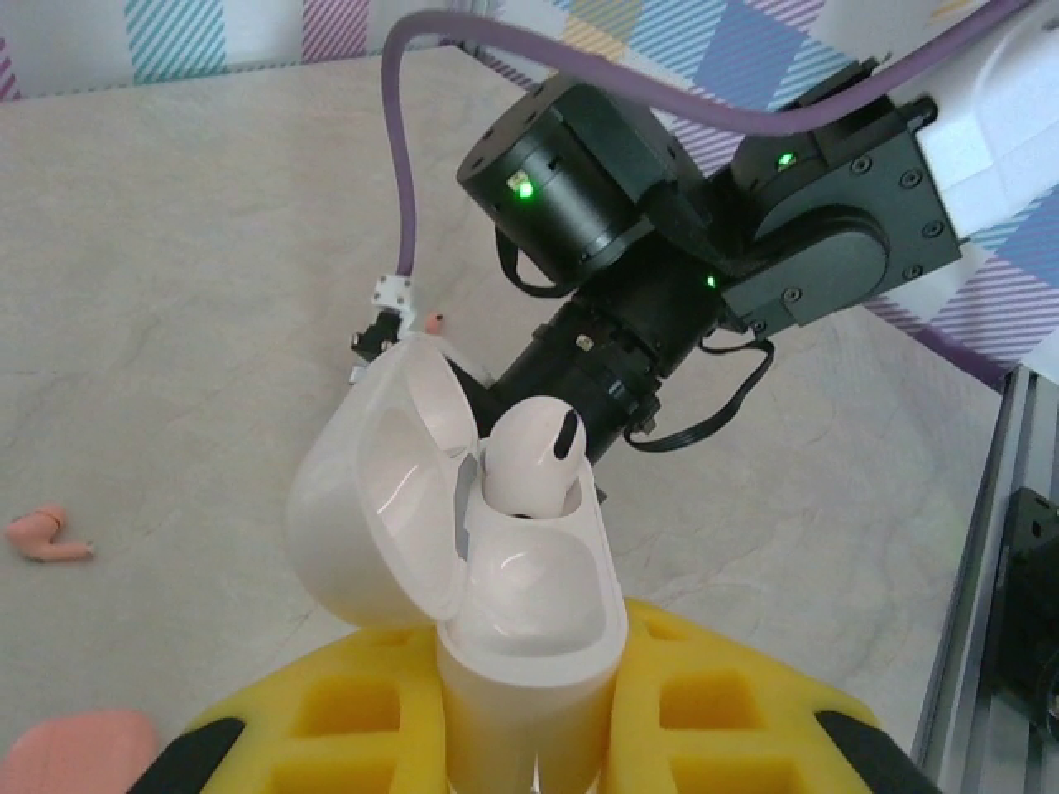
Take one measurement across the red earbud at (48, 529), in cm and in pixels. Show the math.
Real size ~ 2.2 cm
Edges: (48, 508), (48, 561)
Size in pixels = 561 - 508 = 53 px
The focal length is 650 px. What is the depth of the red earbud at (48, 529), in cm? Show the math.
Distance from the camera = focal length * real size / size in pixels = 650 * 2.2 / 53 = 27.0 cm
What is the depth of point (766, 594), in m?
0.36
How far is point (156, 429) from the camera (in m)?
0.32
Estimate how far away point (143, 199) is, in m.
0.44
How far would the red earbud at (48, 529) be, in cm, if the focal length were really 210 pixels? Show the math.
Distance from the camera = focal length * real size / size in pixels = 210 * 2.2 / 53 = 8.7 cm
